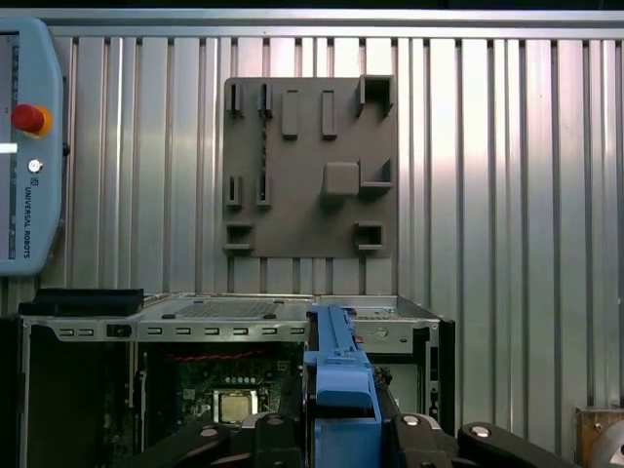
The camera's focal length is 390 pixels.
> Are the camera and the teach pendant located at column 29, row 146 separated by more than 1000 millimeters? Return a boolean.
False
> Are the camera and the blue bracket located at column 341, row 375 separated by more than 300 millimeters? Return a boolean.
False
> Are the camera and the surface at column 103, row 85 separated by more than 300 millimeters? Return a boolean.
True
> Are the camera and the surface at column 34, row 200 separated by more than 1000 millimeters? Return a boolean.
False
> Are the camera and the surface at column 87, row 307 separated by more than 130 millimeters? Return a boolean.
True
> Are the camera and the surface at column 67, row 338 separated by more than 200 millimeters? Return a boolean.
True
